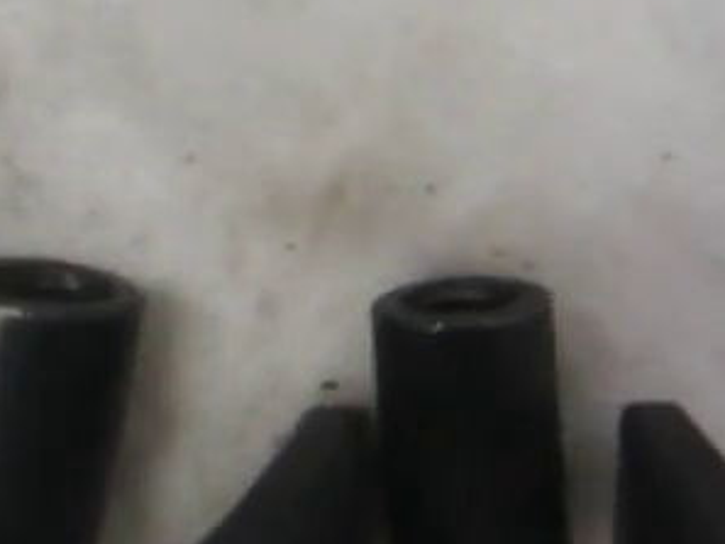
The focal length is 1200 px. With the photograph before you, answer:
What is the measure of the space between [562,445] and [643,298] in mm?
19

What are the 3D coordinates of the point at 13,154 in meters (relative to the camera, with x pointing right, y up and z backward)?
(-0.034, 0.012, -0.121)

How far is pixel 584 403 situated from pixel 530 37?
39 mm

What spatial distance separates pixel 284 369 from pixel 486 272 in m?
0.023

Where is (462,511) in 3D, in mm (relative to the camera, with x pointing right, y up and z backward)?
(9, -22, -112)

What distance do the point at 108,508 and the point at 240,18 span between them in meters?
0.051

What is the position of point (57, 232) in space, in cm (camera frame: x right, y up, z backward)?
(-3.0, 0.4, -12.2)

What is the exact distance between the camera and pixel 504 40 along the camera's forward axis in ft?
0.392

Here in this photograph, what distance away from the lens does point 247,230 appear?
0.122 meters

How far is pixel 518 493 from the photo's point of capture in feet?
0.367

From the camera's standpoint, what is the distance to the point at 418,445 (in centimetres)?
11.2

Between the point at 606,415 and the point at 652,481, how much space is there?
2.6 cm

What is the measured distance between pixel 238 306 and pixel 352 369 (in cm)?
1.3

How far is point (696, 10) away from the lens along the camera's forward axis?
0.392 feet

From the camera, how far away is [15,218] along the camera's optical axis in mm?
122

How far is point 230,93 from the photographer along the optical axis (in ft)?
0.394

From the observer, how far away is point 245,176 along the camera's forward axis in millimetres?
121

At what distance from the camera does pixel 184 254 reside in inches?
4.83
